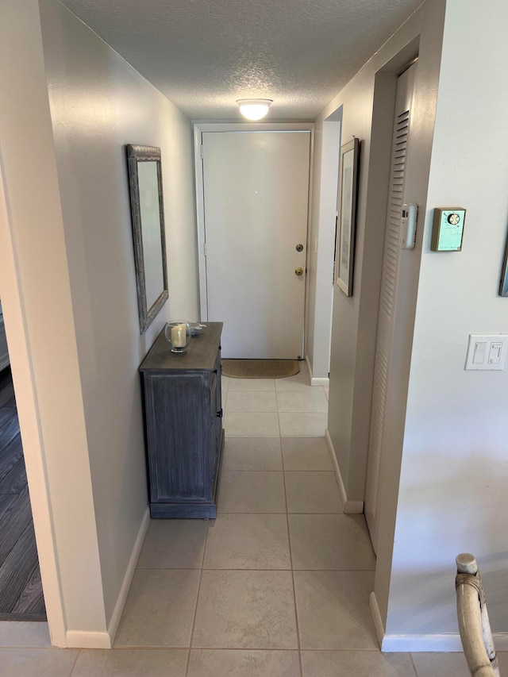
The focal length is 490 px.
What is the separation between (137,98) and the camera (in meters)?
2.21

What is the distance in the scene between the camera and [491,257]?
1409 millimetres

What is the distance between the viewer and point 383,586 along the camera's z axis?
71.3 inches

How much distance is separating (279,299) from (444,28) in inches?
130

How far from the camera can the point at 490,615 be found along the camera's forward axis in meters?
1.77

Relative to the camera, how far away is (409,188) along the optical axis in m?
1.53

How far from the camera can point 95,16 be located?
1.45 meters

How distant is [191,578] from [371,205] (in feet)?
5.86

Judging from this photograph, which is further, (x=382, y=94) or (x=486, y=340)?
(x=382, y=94)

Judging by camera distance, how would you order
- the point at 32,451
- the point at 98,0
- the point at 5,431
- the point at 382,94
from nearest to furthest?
the point at 98,0 → the point at 32,451 → the point at 382,94 → the point at 5,431

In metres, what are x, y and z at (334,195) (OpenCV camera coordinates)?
(0.60, -1.06, 3.63)

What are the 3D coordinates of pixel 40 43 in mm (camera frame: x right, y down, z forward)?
(-538, -745, 1238)

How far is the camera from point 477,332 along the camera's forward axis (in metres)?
1.48

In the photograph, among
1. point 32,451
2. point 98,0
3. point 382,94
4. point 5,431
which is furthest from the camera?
point 5,431

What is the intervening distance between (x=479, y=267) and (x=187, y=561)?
1742 mm

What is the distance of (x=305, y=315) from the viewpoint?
15.0ft

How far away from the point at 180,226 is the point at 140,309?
55.0 inches

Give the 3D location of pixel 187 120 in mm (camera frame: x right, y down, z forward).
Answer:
(-524, -1725, 3881)

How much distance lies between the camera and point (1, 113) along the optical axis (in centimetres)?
128

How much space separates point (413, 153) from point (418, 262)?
1.14ft

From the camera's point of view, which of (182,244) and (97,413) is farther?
(182,244)

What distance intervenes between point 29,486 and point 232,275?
3071 mm
